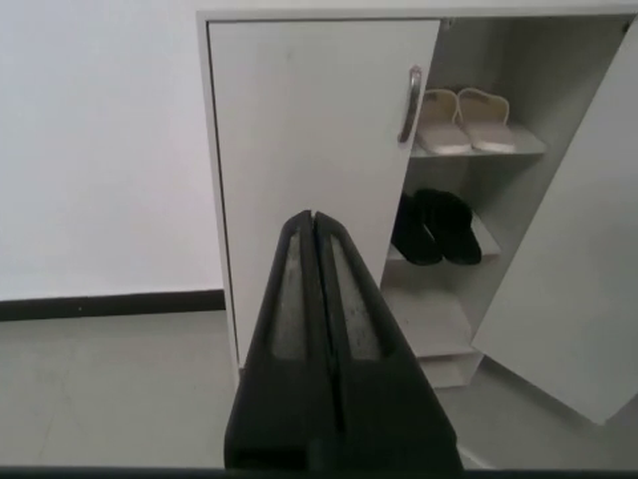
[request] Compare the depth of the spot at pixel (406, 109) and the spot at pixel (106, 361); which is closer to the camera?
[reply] the spot at pixel (406, 109)
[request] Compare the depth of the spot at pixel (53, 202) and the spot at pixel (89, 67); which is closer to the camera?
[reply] the spot at pixel (89, 67)
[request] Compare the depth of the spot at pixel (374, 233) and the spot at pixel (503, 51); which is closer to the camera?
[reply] the spot at pixel (374, 233)
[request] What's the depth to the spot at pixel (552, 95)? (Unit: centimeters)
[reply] 62.3 centimeters
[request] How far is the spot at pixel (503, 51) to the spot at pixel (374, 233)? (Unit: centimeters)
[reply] 39.9 centimeters
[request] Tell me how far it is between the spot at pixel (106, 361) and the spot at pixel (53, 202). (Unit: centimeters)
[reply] 35.1 centimeters
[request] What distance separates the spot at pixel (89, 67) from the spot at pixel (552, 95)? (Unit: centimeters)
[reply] 67.0 centimeters
